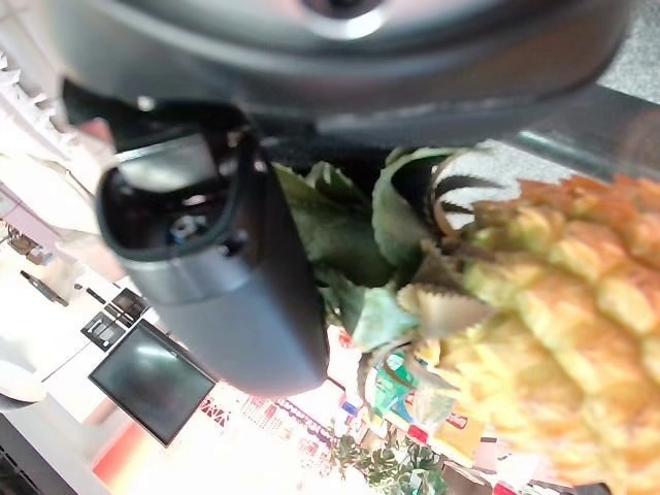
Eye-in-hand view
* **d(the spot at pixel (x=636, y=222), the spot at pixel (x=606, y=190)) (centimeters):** 1.9
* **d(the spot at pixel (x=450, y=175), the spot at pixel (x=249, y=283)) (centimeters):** 7.2
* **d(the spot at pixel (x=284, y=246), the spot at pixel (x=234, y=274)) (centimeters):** 1.3
